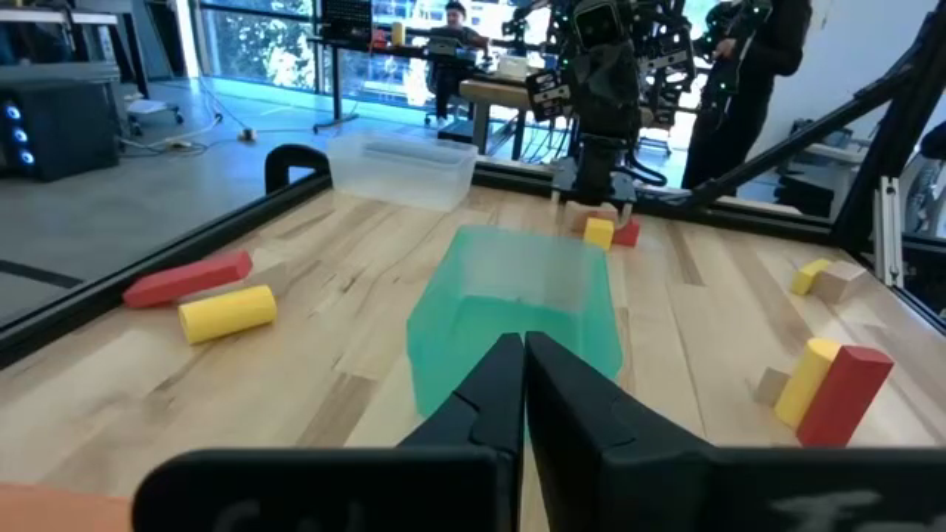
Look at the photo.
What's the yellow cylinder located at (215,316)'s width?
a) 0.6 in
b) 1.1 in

b

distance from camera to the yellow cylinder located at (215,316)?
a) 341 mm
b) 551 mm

a

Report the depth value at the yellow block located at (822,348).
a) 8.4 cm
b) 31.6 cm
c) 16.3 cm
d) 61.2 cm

b

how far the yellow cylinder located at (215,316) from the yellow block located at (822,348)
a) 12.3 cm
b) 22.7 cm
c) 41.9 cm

c

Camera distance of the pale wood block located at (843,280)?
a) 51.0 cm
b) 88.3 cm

a

